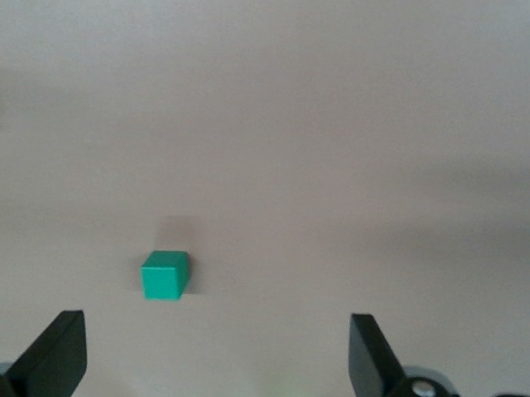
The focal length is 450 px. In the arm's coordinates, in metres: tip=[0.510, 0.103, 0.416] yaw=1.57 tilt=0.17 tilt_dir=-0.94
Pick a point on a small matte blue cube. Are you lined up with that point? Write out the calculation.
Small matte blue cube: pixel (165, 270)
Going straight down, the gripper lands at: (286, 137)
Gap right in the picture: about -0.154 m
Gap up in the picture: about -0.170 m
Picture right, in the arm's axes = (cos(yaw), sin(yaw)) = (cos(1.57), sin(1.57)) = (0.001, 1.000)
Picture up, in the arm's axes = (-sin(yaw), cos(yaw)) = (-1.000, 0.001)
Move = gap right * picture right + gap up * picture up = -0.154 * (0.001, 1.000) + (-0.170) * (-1.000, 0.001) = (0.170, -0.154) m
Goal = tip + move = (0.510, 0.103) + (0.170, -0.154) = (0.680, -0.051) m
Distance to move = sqrt(0.170^2 + (-0.154)^2) = 0.229 m
Lined up (within 0.02 m)? 0.229 >= 0.02, so no
